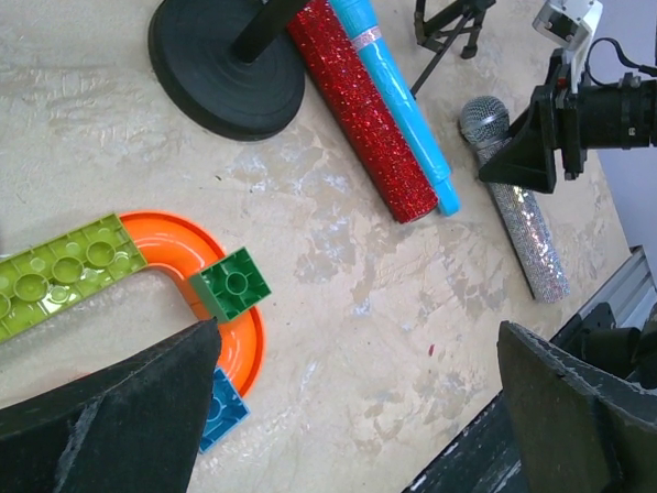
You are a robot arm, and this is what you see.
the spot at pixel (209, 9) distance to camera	32.8 cm
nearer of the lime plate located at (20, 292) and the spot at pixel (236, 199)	the lime plate located at (20, 292)
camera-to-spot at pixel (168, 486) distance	11.5 cm
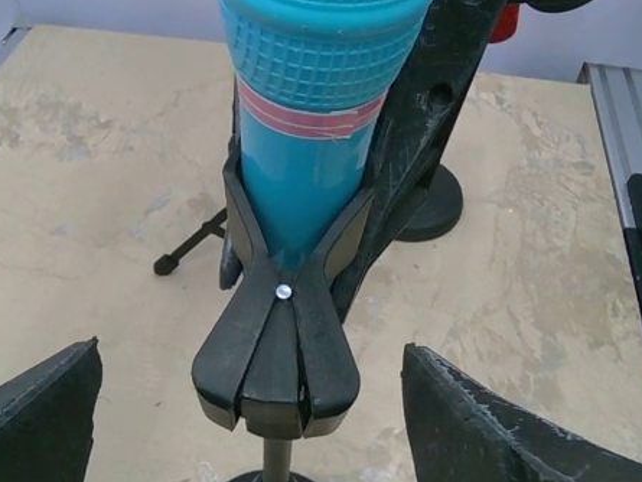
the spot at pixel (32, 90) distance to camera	70.3 cm
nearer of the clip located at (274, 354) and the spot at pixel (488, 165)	the clip located at (274, 354)
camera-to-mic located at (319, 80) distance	14.1 cm
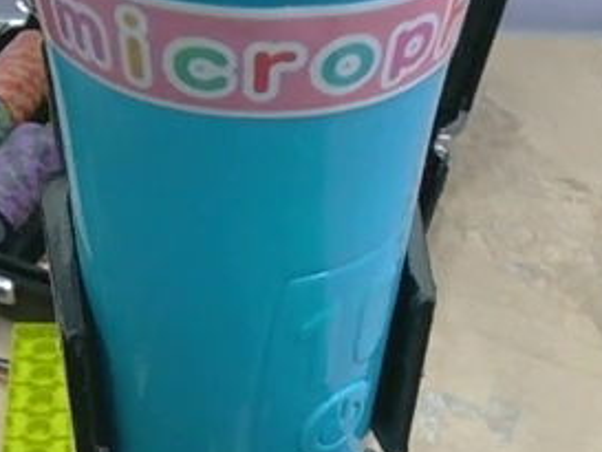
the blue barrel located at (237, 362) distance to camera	9.1 cm
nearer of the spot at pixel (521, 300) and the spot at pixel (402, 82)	the spot at pixel (402, 82)
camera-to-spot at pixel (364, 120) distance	7.9 cm
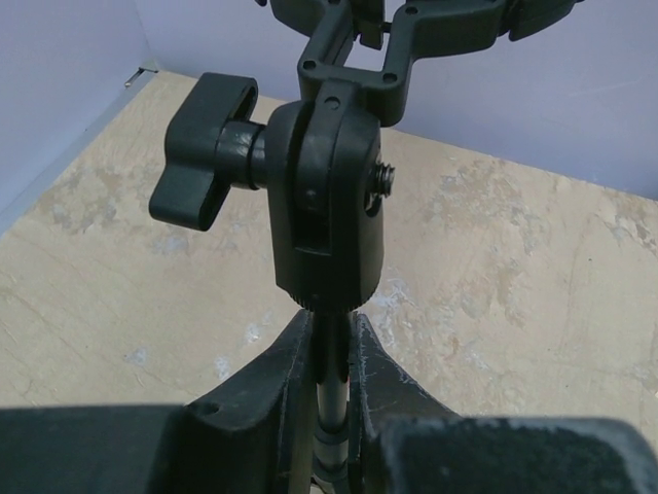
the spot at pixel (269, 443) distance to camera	6.2 cm
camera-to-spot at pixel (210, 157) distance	9.0 cm
